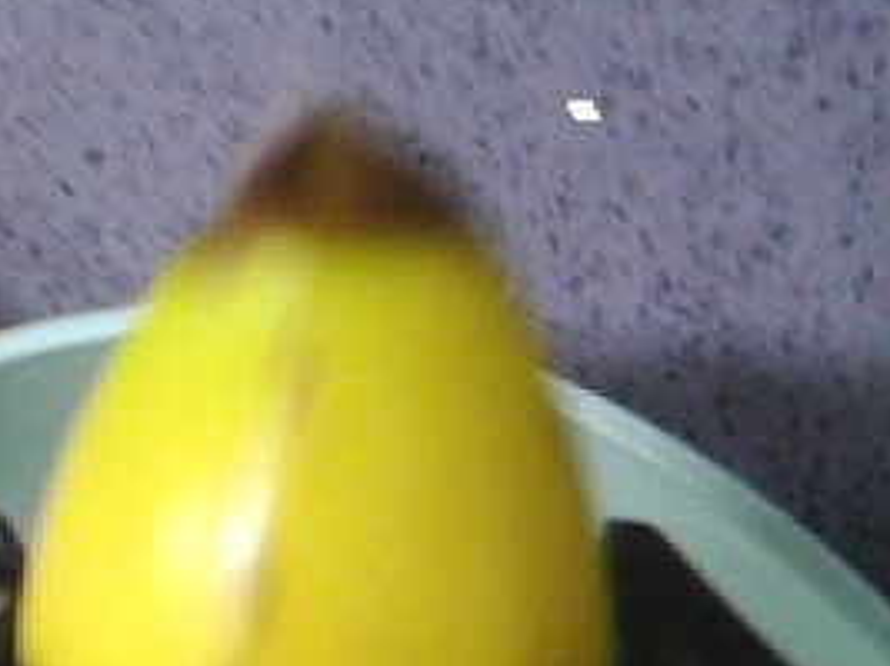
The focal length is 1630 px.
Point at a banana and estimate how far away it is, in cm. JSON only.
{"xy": [315, 634], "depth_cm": 8.8}
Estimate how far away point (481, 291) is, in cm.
9.9
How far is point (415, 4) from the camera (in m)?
0.31
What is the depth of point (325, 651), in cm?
8.8
